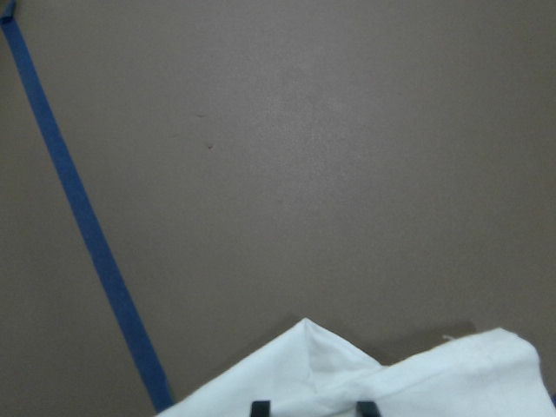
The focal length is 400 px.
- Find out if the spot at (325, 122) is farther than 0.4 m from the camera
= no
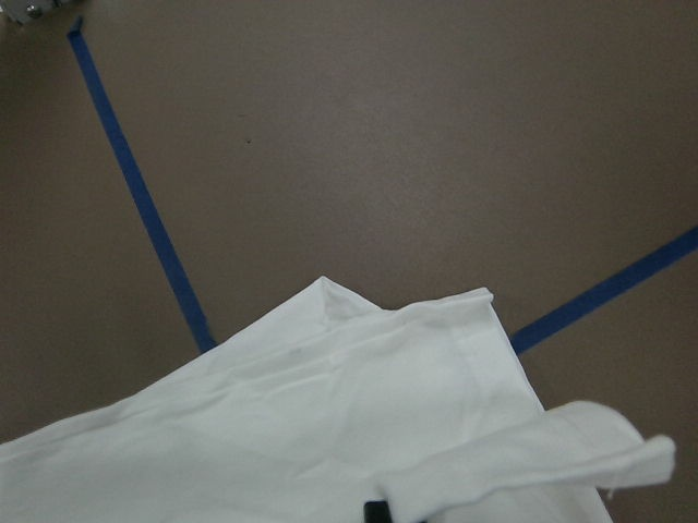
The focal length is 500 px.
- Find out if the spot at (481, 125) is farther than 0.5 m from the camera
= no
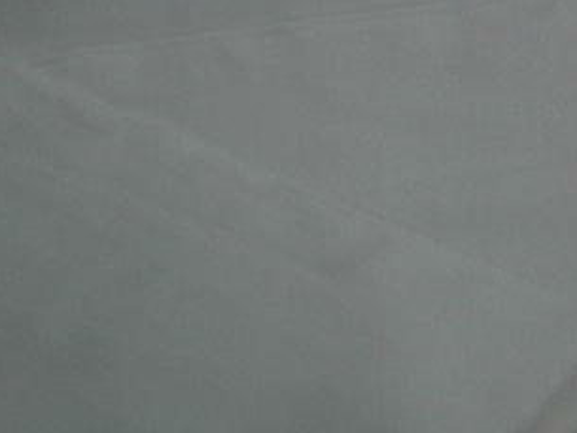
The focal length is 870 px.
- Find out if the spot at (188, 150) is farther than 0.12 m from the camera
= yes
